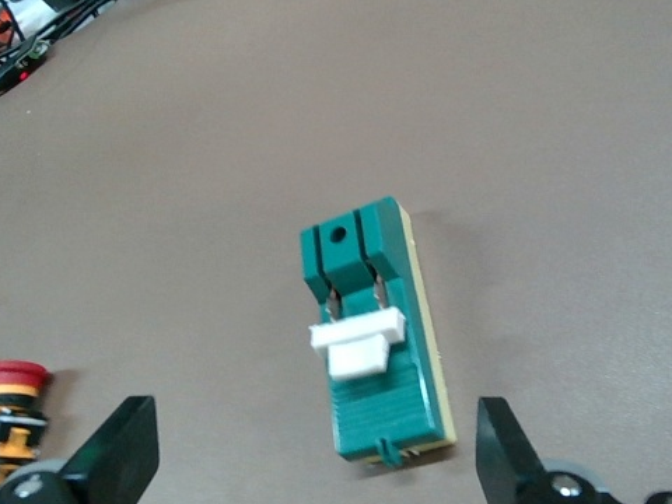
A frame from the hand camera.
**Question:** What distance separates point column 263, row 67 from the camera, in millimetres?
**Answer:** 419

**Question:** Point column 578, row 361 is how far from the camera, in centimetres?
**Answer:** 21.9

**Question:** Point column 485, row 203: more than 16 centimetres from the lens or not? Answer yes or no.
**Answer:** yes

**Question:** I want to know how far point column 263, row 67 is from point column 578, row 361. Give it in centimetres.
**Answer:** 31.6

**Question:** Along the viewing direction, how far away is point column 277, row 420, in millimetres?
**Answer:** 277

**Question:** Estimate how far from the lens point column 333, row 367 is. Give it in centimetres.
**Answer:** 22.3

